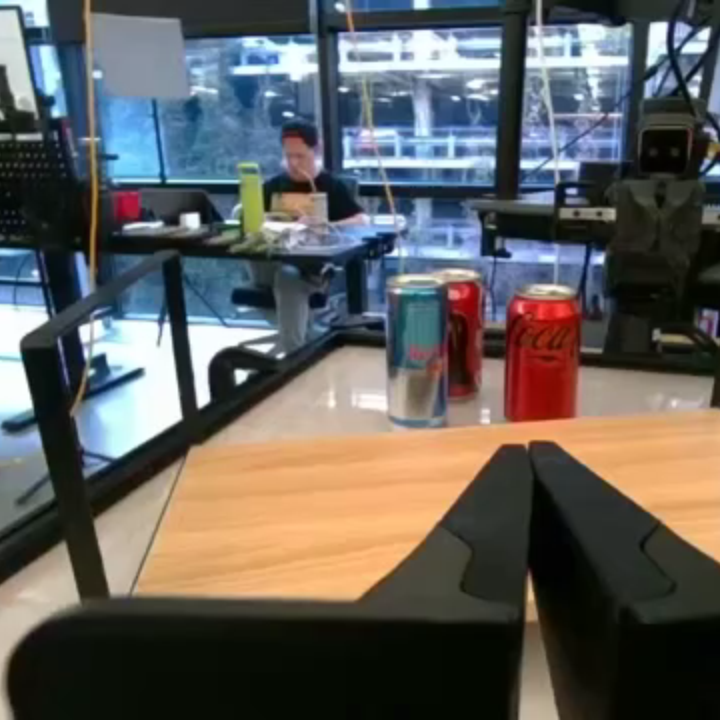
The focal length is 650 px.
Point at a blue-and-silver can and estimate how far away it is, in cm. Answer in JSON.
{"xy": [417, 291], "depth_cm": 53.5}
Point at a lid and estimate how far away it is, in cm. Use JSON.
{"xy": [537, 291], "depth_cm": 55.1}
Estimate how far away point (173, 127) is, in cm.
347.9
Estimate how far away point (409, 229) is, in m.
3.502
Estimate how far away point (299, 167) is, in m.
3.115
